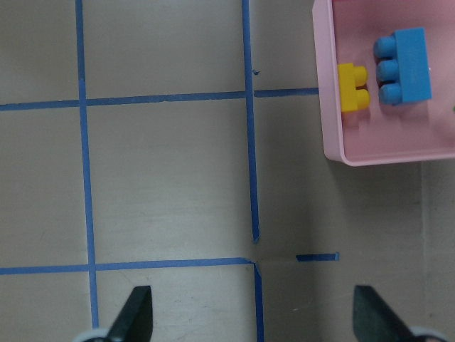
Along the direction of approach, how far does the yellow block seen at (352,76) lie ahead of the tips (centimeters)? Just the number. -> 29.2
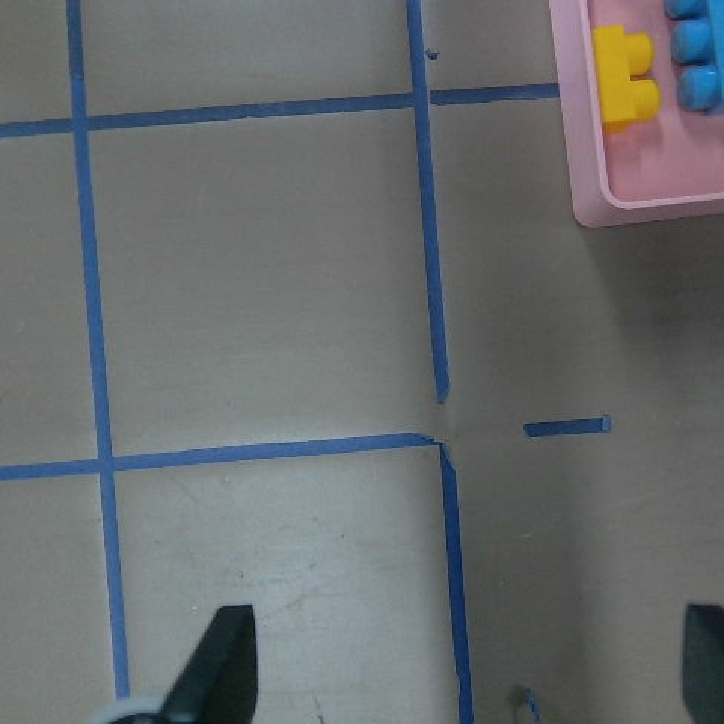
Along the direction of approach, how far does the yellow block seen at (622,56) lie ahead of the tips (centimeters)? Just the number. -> 32.9
